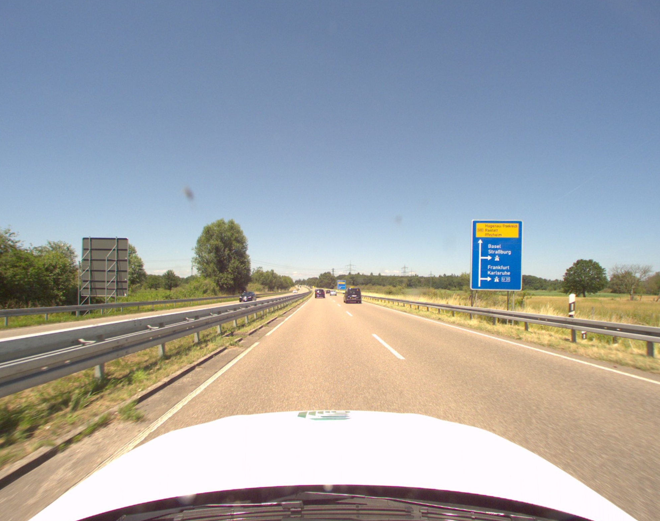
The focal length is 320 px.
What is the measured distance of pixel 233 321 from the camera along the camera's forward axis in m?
12.6

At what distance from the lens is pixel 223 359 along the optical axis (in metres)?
6.90

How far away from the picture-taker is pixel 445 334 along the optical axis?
10688mm

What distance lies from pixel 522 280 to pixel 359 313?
356 inches

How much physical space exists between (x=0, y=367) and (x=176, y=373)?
227cm

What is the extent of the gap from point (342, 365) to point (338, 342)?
9.02ft

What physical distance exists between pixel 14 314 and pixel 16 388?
48.9 ft

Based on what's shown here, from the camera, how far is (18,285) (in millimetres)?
17133

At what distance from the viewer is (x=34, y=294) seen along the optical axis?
746 inches

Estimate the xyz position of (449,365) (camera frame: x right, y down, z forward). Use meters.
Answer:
(2.37, 2.07, 6.39)

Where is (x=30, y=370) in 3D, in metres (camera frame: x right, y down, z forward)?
(-3.32, 1.20, 3.38)

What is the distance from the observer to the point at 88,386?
4420 mm

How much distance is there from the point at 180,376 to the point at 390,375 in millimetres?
3652

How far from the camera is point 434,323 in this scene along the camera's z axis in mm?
14315

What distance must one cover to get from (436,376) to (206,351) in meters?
4.96

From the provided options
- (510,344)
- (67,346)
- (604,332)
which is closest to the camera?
(67,346)

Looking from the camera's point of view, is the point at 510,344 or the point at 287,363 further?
the point at 510,344

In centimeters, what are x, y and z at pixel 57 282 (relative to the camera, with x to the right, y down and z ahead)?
(-1981, 161, 2282)

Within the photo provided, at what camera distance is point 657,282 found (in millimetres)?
80141

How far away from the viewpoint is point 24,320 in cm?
1508

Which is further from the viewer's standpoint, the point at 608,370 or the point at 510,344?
the point at 510,344

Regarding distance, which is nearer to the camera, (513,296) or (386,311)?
(386,311)

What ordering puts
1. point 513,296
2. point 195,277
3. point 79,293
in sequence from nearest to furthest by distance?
point 79,293, point 513,296, point 195,277
